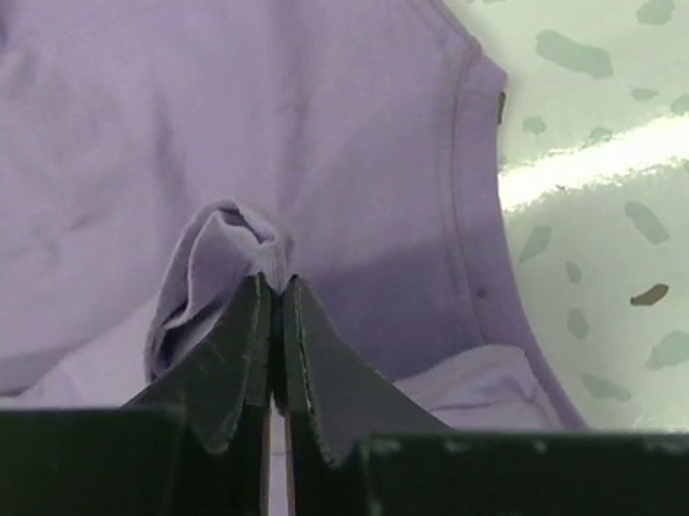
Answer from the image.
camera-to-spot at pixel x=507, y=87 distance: 288 mm
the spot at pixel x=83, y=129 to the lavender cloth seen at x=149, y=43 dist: 57 mm
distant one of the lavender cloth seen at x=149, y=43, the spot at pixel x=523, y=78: the lavender cloth seen at x=149, y=43
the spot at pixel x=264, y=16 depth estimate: 315 mm
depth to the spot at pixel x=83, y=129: 346 mm
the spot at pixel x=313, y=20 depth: 309 mm
